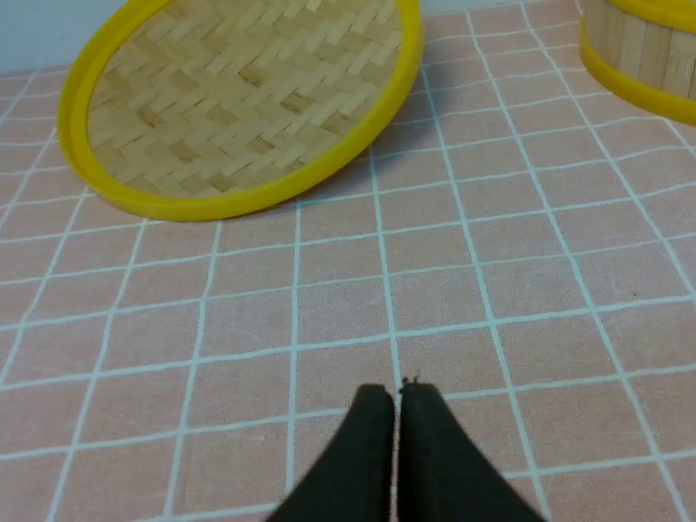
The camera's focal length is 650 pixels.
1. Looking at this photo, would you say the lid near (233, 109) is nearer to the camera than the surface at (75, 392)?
No.
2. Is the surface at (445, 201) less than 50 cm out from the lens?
Yes.
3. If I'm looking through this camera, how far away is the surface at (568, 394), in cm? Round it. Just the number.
26
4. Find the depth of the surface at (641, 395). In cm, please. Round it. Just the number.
26
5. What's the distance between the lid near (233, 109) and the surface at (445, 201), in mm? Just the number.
156
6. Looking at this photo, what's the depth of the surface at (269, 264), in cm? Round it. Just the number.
35
